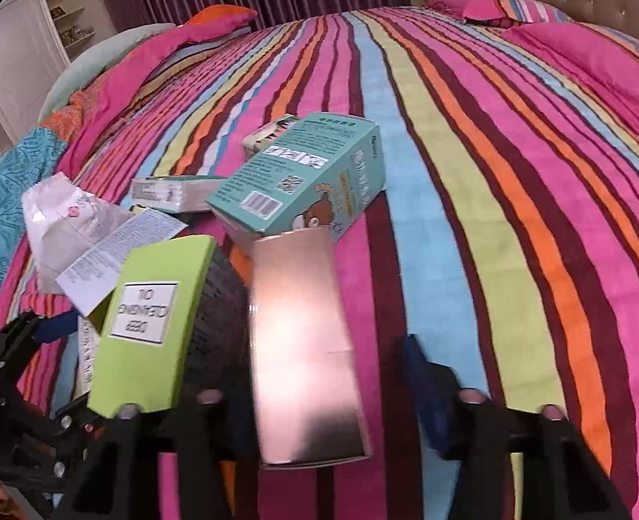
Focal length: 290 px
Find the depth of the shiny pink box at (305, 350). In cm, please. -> Approx. 7.8 cm.
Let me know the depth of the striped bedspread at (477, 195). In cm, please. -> Approx. 15.4 cm.
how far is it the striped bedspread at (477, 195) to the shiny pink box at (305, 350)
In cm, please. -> Approx. 14.2 cm.
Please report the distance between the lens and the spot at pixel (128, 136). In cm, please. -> Approx. 42.5 cm.
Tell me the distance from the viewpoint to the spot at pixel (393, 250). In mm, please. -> Approx. 146 mm.
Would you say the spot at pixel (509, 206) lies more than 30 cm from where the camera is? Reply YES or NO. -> NO.
